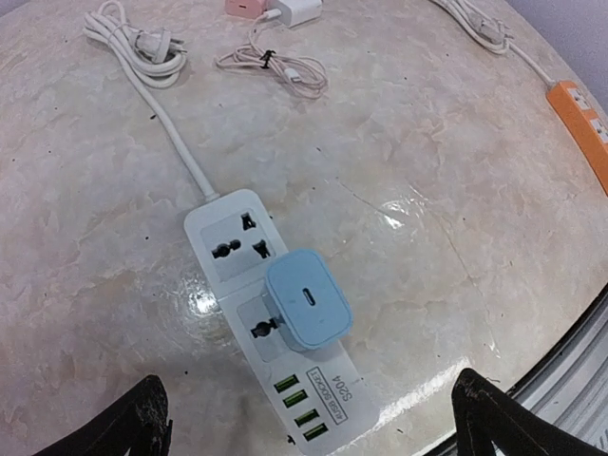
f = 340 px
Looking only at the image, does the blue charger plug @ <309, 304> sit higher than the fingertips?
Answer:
yes
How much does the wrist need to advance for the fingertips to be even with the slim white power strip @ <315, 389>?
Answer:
4.7 cm
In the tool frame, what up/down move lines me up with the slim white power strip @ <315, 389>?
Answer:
6.1 cm down
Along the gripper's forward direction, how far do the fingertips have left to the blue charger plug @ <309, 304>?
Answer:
4.8 cm
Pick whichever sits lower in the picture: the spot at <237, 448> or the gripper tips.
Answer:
the spot at <237, 448>
